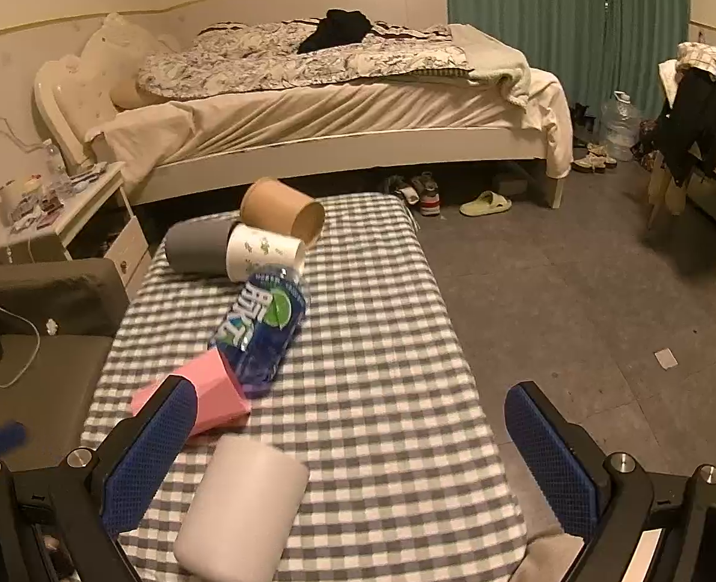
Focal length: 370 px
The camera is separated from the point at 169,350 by 37.0cm.
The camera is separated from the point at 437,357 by 34.7cm.
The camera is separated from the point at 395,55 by 111.5cm.
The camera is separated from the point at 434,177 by 164.4cm.
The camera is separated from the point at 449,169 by 168.4cm.
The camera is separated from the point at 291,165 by 126.5cm.
